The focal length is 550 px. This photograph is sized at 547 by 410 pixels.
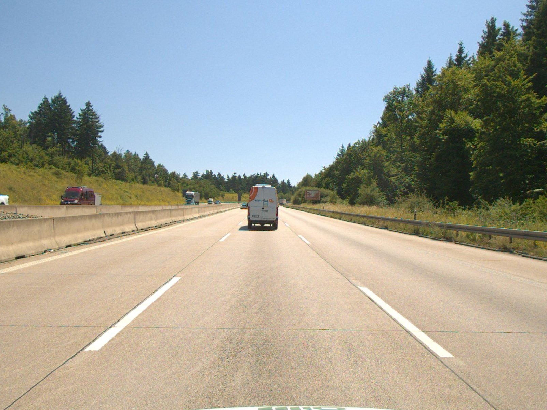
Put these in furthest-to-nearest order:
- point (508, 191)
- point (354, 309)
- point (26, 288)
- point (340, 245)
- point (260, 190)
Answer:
point (508, 191) > point (260, 190) > point (340, 245) > point (26, 288) > point (354, 309)

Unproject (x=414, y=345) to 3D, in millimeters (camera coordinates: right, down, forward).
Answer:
(1572, 1496, 6155)

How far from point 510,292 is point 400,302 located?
2.72 meters

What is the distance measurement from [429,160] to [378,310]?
68025mm

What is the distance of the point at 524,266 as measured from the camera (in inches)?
600

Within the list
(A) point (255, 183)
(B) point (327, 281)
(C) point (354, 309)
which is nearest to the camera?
(C) point (354, 309)

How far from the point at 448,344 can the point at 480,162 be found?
5315 centimetres

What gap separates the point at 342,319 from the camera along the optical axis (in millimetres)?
7508

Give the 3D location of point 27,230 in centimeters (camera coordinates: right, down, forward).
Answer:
(-706, 70, 1585)

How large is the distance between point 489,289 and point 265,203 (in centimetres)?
2316

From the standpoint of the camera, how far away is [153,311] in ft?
26.0

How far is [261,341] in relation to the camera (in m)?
6.23

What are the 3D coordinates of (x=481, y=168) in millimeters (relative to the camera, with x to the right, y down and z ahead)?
(23091, -3887, 61211)

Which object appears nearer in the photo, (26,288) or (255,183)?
(26,288)

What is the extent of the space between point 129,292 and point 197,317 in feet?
8.16

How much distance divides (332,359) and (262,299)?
3586 mm

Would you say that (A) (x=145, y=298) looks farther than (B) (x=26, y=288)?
No

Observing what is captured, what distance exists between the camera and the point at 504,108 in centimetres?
5367

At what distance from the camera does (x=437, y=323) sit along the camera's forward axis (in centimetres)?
744

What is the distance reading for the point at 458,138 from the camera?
65.9 metres

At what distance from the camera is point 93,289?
9.78 m

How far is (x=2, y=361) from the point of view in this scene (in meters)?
5.31
